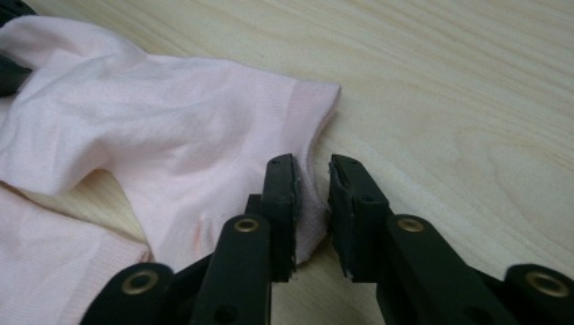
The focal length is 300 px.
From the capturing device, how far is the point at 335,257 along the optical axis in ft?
0.326

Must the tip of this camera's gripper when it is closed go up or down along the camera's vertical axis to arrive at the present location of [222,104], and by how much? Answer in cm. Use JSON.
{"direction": "up", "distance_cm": 2.7}

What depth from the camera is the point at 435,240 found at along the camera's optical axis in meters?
0.063

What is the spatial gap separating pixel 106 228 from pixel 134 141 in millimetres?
44

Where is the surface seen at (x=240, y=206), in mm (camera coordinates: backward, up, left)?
(-95, -14, 15)

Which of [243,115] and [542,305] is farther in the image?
[243,115]

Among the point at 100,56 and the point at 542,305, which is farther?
the point at 100,56

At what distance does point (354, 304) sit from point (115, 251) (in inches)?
3.42

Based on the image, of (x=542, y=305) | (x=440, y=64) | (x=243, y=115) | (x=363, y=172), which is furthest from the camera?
(x=440, y=64)

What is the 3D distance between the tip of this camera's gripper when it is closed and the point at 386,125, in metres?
0.041

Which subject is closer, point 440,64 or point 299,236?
point 299,236

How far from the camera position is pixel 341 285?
4.04 inches

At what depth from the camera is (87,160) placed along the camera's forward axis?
9.5cm

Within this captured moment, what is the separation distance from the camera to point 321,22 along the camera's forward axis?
0.144 meters

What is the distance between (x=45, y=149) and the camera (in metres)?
0.094

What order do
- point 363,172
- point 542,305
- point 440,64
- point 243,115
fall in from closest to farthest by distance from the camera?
1. point 542,305
2. point 363,172
3. point 243,115
4. point 440,64

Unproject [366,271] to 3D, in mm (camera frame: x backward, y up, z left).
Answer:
(-73, -27, -20)

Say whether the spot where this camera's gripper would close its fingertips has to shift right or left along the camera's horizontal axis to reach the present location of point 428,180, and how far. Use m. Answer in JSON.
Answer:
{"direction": "right", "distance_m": 0.046}

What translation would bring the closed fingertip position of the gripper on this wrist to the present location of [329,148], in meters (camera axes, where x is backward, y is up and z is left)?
(-0.004, 0.012, -0.008)

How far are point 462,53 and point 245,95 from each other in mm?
100

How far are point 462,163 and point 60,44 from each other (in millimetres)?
171

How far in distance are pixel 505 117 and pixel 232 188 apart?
4.46 inches

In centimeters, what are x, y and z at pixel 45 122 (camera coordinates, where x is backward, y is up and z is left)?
(-9.5, 1.3, 7.8)

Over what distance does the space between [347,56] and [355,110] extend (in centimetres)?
2.9

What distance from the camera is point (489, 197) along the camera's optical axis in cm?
10.9

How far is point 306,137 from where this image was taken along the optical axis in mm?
99

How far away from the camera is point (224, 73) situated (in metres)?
0.116
